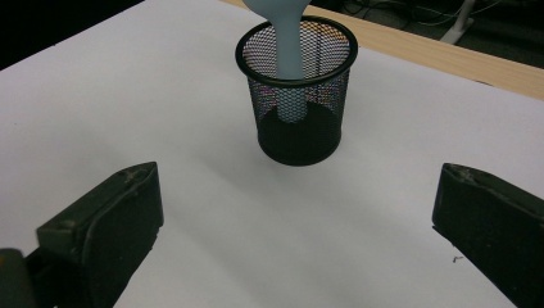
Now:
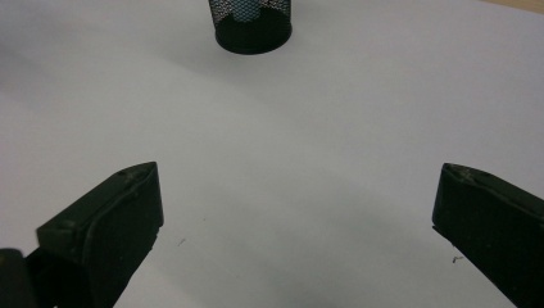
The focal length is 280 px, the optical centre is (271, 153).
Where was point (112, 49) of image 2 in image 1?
[151, 142]
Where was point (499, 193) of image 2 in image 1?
on the gripper
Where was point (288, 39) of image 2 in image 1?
[336, 147]
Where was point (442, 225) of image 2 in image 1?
on the gripper
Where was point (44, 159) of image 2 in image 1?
hidden
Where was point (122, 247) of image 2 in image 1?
on the gripper
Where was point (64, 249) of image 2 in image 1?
on the gripper
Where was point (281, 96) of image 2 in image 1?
[329, 229]
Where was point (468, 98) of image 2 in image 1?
out of view
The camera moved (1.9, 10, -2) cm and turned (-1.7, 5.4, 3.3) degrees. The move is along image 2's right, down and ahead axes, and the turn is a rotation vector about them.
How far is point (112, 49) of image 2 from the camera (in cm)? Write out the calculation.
Same point in image 1: (151, 142)
Lens distortion: small
Without the rotation = (151, 142) rotated by (1.7, -5.4, -3.3) degrees = (117, 141)
Shift in y = 141 − 49 = 92 px
Pixels from centre = 141 − 153 = -12 px
Depth = (focal length × move down − pixels from centre × move ahead) ÷ shift = (280 × 10 − (-12) × (-2)) ÷ 92 = (2800 − 24) ÷ 92 = 2776 ÷ 92 = 30.2 cm
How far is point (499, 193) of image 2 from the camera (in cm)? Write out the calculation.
Same point in image 1: it moves with the camera, so can't triangulate
Estimated depth ≈ 6.8 cm
